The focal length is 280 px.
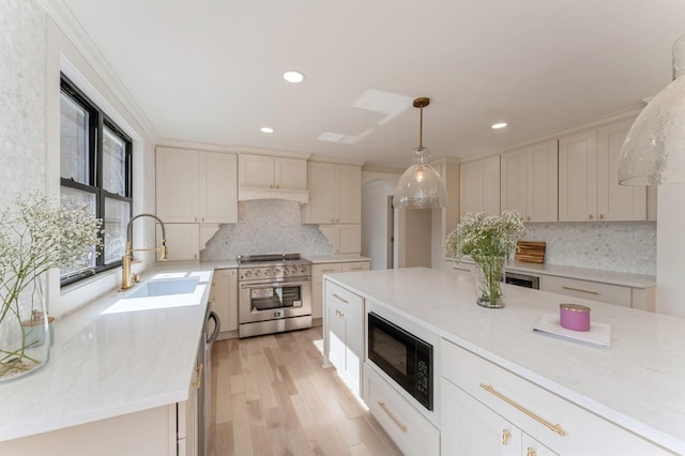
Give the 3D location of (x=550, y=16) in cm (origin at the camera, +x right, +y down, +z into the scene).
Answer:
(102, -104, 136)

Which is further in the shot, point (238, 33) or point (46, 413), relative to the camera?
point (238, 33)

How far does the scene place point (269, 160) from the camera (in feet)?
12.4

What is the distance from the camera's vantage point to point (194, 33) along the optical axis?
1.50 metres

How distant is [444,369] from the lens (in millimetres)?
1265

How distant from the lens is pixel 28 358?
90cm

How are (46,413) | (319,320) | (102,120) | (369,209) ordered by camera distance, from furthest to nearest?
1. (369,209)
2. (319,320)
3. (102,120)
4. (46,413)

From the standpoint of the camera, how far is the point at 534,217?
3.34 m

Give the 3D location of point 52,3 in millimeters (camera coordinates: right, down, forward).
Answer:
(-1337, -1035, 1280)

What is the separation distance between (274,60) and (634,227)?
11.9ft

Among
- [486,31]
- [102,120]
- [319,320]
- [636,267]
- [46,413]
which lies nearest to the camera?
[46,413]

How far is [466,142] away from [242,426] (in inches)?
144

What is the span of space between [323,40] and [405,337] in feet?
5.60

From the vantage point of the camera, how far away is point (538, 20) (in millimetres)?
1392

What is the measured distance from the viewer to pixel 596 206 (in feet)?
9.17

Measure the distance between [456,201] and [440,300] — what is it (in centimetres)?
301

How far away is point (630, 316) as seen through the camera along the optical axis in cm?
136

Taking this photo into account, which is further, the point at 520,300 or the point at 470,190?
the point at 470,190

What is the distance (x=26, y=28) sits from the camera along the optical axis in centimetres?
116

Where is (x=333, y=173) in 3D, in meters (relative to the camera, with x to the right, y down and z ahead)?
(-0.14, -0.83, 4.24)

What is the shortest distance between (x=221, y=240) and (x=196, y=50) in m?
2.64

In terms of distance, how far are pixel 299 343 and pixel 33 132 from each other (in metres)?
2.81

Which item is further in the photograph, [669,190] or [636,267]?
[636,267]
